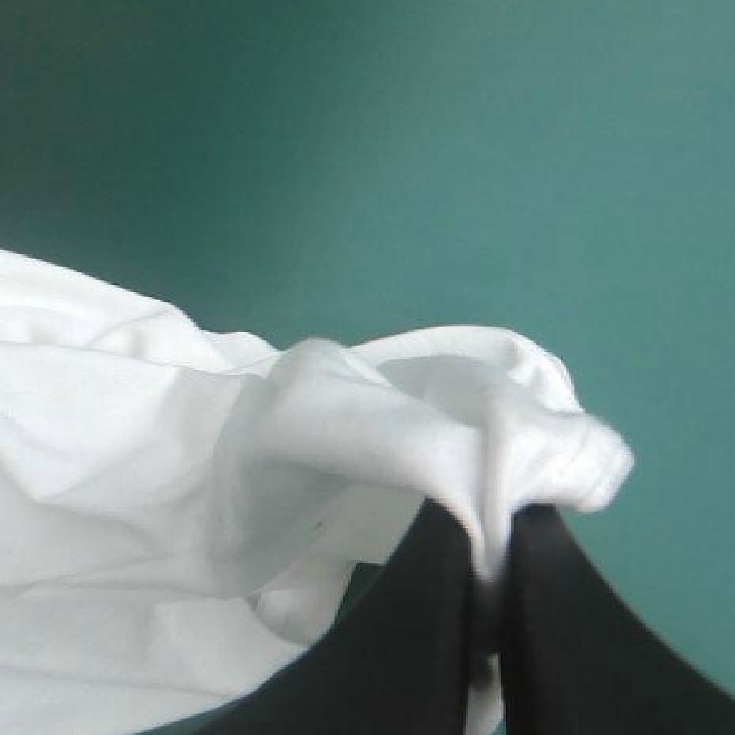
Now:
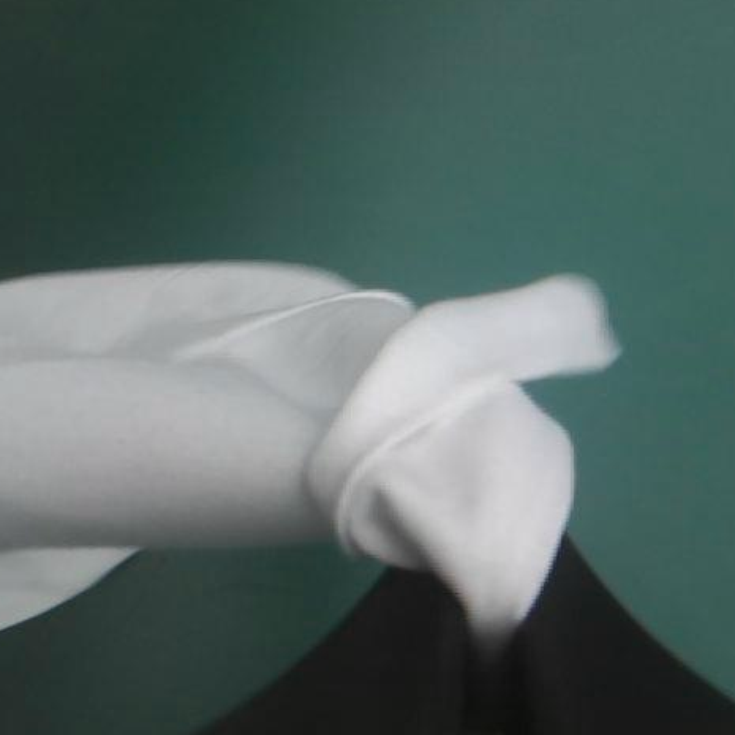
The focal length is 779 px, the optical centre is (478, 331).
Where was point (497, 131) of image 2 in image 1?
[676, 199]
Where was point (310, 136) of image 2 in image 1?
[449, 201]
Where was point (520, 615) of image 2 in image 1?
on the gripper
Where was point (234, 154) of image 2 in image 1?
[356, 221]
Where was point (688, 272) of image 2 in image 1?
out of view
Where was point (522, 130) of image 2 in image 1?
[708, 198]
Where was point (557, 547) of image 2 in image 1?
on the gripper
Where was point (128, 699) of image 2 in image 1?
out of view
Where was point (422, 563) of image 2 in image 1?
on the gripper
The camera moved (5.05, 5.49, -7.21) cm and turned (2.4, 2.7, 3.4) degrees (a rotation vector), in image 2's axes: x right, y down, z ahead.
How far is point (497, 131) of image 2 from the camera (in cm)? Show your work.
Match in image 1: (676, 199)
Lens distortion: small
Corrected for the turn = (676, 199) rotated by (-2.4, -2.7, -3.4) degrees = (629, 223)
Parallax in x = 629 − 497 = 132 px
Pixels from centre = 629 − 478 = 151 px
Depth = (focal length × move right − pixels from centre × move ahead) / parallax = (779 × 5.05 − 151 × (-7.21)) / 132 = (3933.95 − (-1088.71)) / 132 = 5022.66 / 132 = 38.1 cm
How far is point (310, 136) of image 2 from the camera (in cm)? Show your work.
Match in image 1: (449, 201)
Lens distortion: small
Corrected for the turn = (449, 201) rotated by (-2.4, -2.7, -3.4) degrees = (406, 237)
Parallax in y = 237 − 136 = 101 px
Pixels from centre = 237 − 331 = -94 px
Depth = (focal length × move down − pixels from centre × move ahead) / parallax = (779 × 5.49 − (-94) × (-7.21)) / 101 = (4276.71 − 677.74) / 101 = 3598.97 / 101 = 35.6 cm
